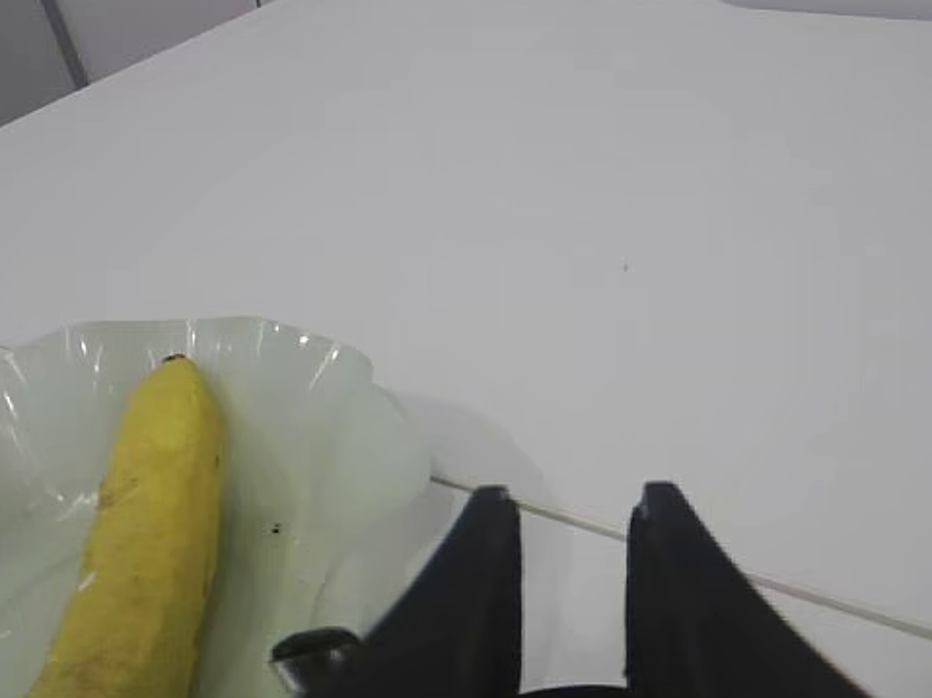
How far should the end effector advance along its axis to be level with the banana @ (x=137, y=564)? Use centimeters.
14.3 centimetres

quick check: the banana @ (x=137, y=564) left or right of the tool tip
left

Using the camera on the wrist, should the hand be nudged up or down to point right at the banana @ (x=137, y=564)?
down

